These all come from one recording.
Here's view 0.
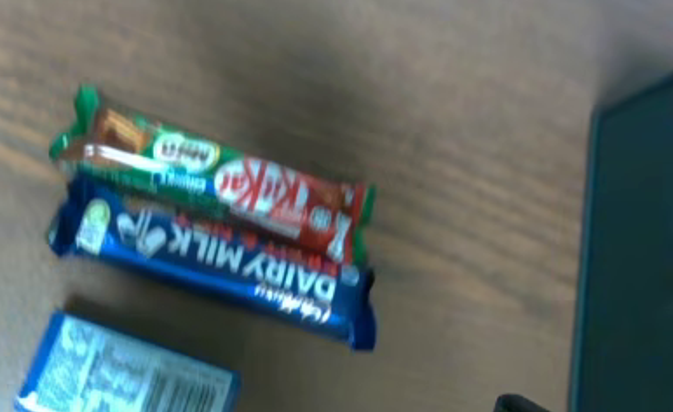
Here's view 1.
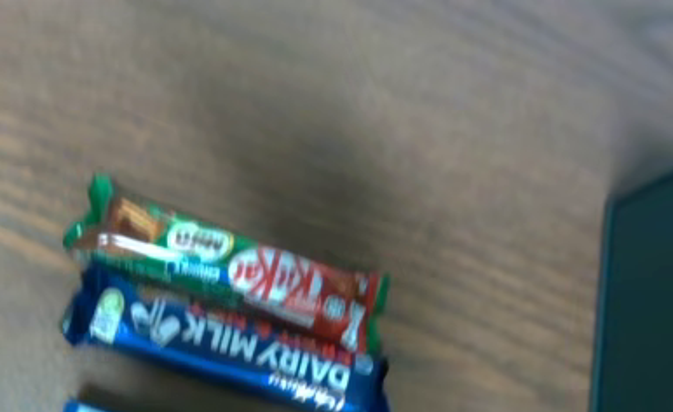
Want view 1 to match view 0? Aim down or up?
Down

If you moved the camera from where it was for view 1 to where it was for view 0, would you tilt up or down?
Down

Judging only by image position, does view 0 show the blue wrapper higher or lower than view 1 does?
Higher

